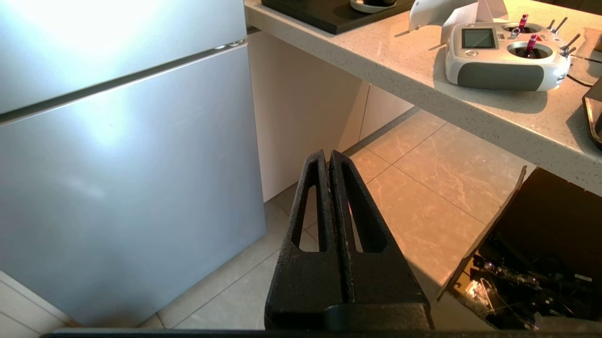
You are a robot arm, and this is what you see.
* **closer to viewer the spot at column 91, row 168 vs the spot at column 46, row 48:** the spot at column 46, row 48
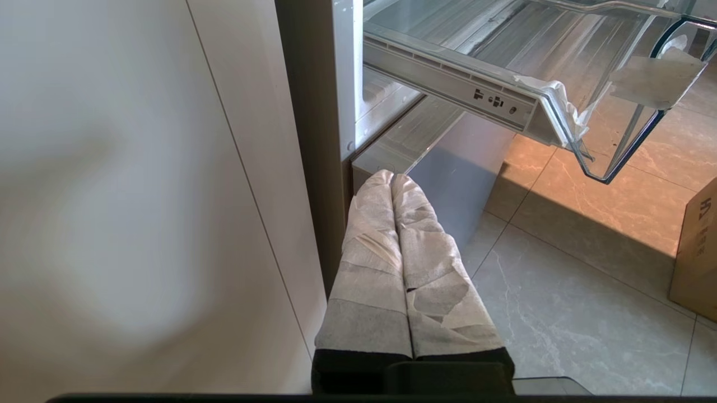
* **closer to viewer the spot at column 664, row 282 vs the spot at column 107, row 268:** the spot at column 107, row 268
